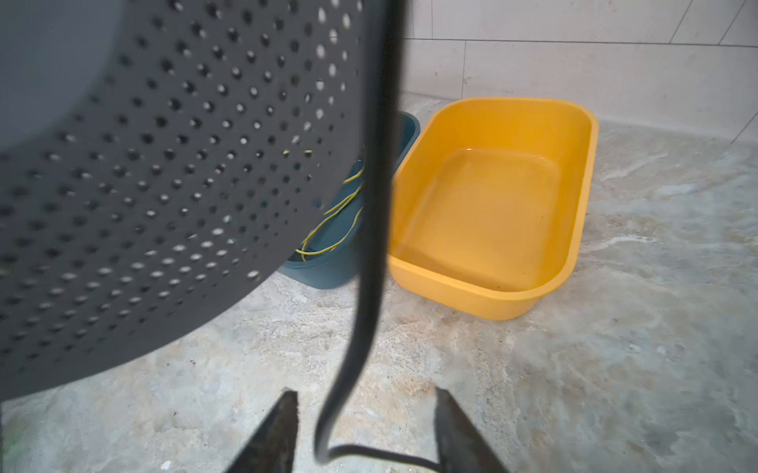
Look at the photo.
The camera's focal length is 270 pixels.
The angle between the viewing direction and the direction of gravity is 41°.
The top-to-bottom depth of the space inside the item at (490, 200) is 2.5 inches.
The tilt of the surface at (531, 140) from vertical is 11°.
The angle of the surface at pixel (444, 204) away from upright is 90°.
